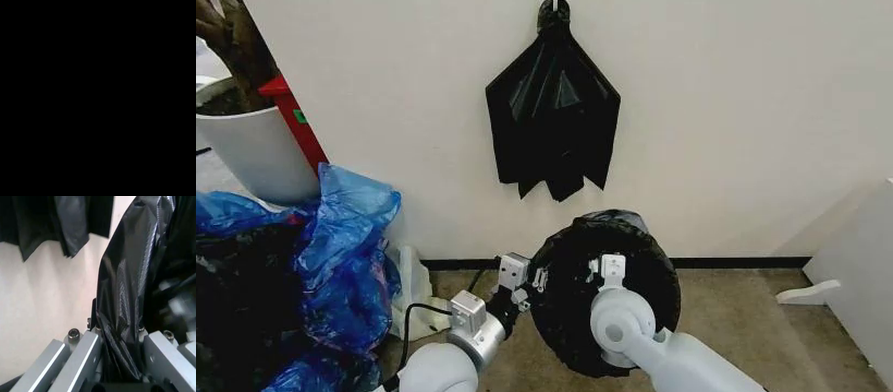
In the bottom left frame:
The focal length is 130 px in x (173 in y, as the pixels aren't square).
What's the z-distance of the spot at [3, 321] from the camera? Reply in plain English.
The spot at [3, 321] is at a depth of 35.6 cm.
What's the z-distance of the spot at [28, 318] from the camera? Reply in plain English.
The spot at [28, 318] is at a depth of 39.2 cm.
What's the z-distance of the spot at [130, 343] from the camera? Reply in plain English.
The spot at [130, 343] is at a depth of 8.3 cm.
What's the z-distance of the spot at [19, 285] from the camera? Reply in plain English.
The spot at [19, 285] is at a depth of 34.4 cm.
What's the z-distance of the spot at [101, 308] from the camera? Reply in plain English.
The spot at [101, 308] is at a depth of 10.1 cm.
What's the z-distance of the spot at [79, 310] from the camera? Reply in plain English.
The spot at [79, 310] is at a depth of 48.1 cm.
